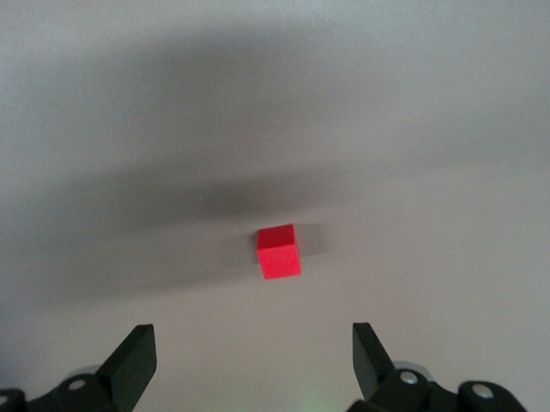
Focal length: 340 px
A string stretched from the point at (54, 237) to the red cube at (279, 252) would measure 0.224m.
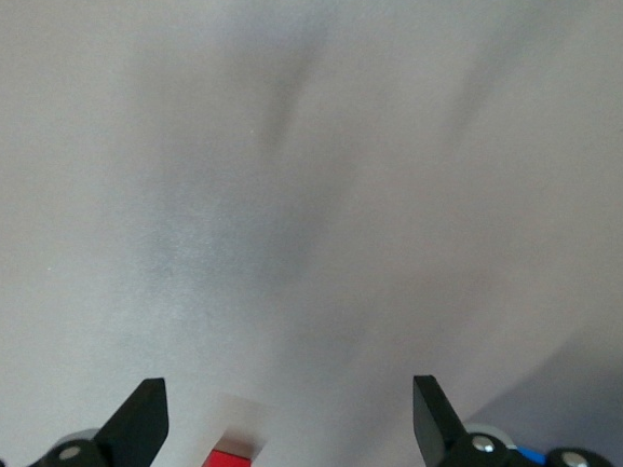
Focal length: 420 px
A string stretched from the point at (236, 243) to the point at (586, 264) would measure 0.227m.
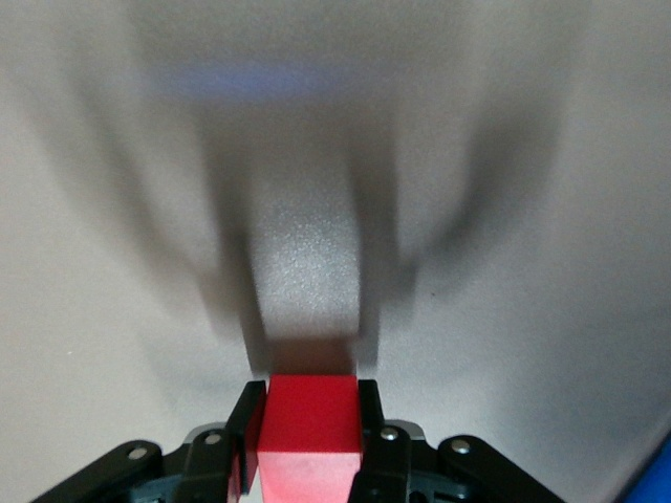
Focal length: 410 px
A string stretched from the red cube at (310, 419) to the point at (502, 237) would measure 0.089m.
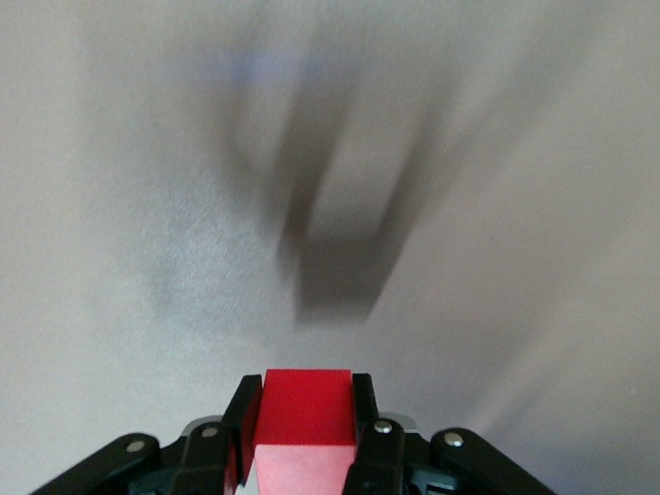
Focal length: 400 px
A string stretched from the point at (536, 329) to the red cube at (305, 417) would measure 0.144m.
